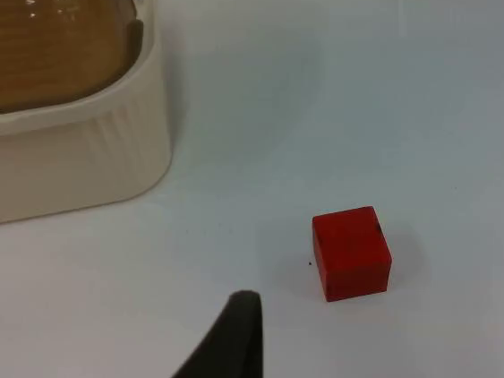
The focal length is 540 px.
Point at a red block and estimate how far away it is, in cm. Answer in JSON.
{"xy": [351, 253], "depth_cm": 39.8}
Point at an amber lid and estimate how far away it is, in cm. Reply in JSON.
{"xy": [54, 31], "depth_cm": 39.5}
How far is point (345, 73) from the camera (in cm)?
60.1
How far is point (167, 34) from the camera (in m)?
0.667
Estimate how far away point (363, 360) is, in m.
0.396
